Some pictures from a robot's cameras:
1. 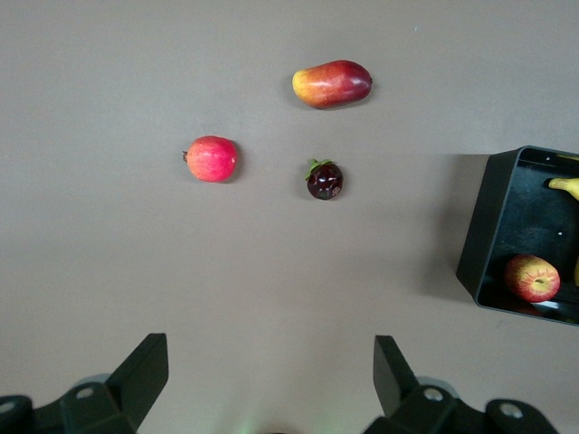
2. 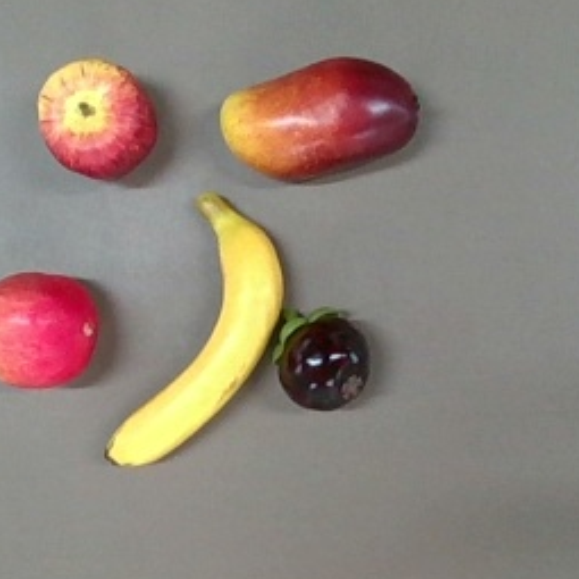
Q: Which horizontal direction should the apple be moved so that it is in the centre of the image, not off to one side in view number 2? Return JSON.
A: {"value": "right"}
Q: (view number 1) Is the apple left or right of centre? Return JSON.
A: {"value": "right"}
